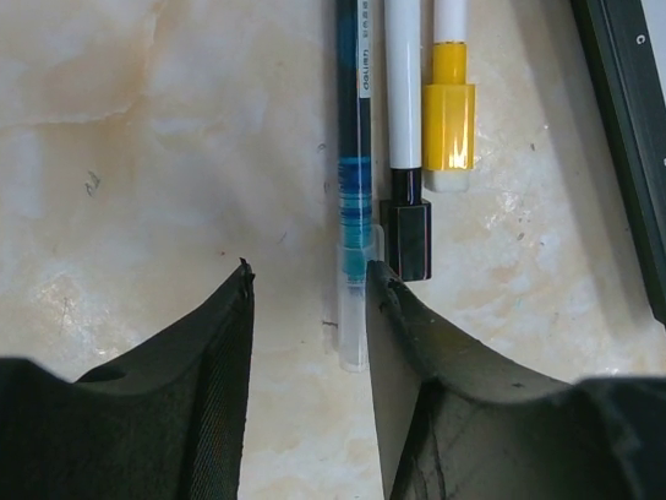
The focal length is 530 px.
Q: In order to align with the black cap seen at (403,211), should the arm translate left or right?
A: Right
